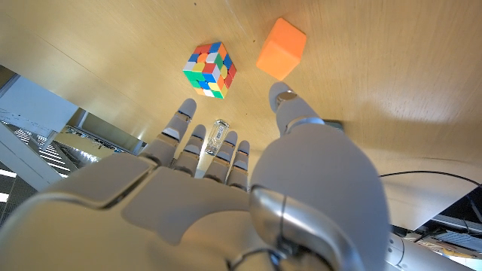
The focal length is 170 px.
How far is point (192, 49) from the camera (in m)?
0.300
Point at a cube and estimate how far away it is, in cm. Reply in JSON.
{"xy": [209, 69], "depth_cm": 25.1}
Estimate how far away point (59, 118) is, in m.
3.394
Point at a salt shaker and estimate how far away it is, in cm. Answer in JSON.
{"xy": [219, 134], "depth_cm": 49.9}
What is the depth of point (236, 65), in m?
0.297
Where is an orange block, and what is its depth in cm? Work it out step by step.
Position in the image: (280, 48)
Endpoints: (265, 40), (300, 60)
Size in pixels = √((300 − 265)² + (60 − 40)²) = 40 px
Real size ≈ 4.6 cm
Depth = focal length × real size / size in pixels = 170 × 4.6 / 40 = 19.5 cm
